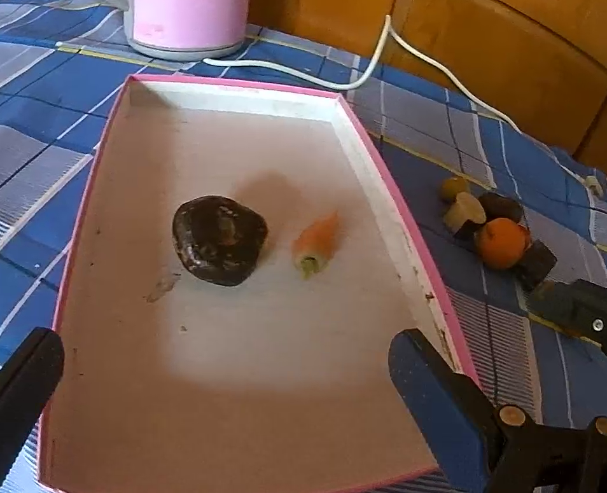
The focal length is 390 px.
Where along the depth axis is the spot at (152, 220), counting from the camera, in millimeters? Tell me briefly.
215 mm or so.
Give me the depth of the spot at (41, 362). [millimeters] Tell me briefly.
About 80 mm from the camera.
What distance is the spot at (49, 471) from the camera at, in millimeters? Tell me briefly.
I'd say 102 mm.
